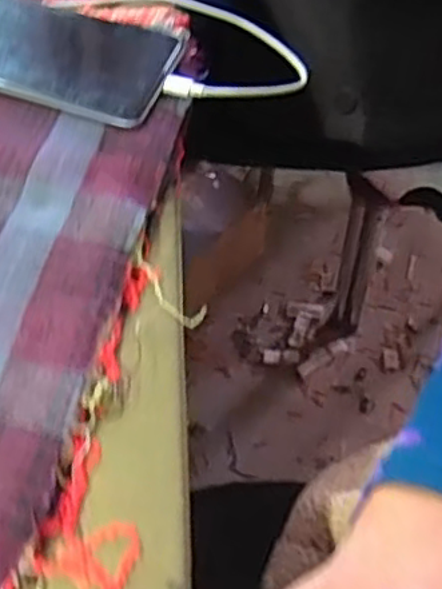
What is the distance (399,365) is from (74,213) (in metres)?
0.876

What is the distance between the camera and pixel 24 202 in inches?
15.22

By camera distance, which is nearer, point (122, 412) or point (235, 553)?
point (122, 412)

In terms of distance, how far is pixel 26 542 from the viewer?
312 mm

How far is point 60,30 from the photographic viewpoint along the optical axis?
0.440 metres

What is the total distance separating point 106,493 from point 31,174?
0.168m

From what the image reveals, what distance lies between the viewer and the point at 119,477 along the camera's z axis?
334 mm

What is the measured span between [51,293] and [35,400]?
2.11 inches

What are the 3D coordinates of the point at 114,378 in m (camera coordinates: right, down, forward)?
(-0.049, 0.037, 0.353)

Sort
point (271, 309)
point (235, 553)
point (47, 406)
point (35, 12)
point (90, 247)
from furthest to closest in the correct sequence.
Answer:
point (271, 309) > point (235, 553) > point (35, 12) > point (90, 247) > point (47, 406)

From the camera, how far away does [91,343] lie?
0.353 metres

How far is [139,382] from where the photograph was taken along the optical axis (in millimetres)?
351

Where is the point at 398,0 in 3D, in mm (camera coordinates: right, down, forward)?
(133, -218, 552)

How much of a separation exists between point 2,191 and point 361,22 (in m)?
0.343

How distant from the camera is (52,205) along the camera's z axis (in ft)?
1.269

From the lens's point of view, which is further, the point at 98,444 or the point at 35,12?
the point at 35,12

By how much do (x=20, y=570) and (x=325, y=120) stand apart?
1.743 feet

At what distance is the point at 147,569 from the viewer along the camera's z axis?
1.034 ft

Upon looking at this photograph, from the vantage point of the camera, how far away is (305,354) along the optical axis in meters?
1.192

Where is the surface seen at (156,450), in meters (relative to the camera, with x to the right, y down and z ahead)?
(-0.028, 0.065, 0.338)

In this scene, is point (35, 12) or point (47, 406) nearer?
point (47, 406)

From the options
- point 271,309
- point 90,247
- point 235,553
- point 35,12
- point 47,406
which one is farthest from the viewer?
point 271,309

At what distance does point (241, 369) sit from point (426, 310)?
30.2 cm
